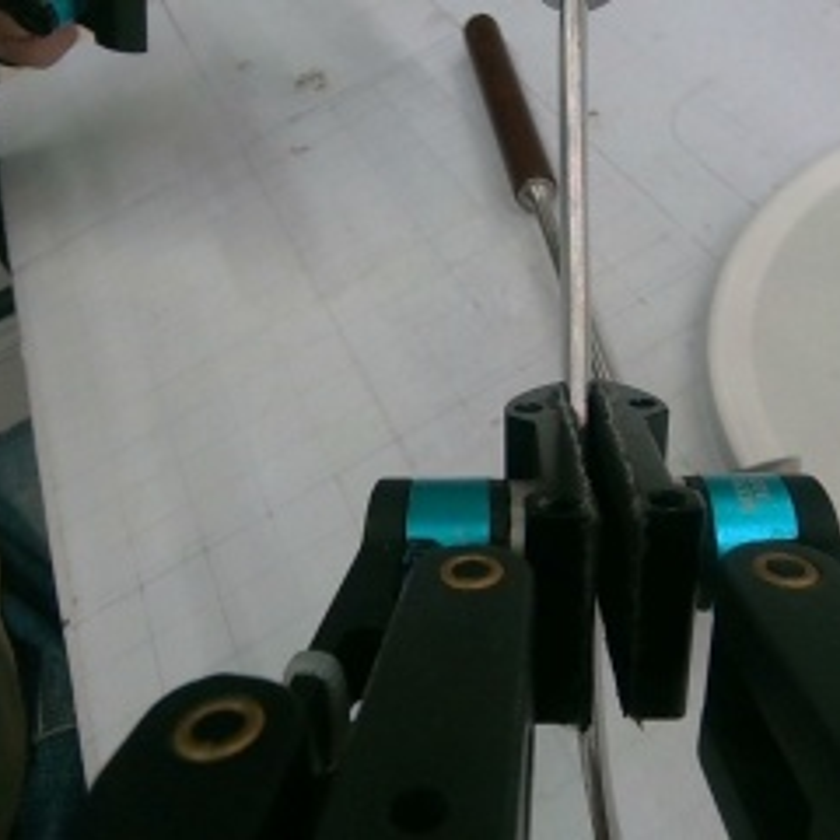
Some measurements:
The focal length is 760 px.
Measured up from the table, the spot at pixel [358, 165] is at 0 cm.
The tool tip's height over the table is 10 cm.
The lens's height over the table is 20 cm.
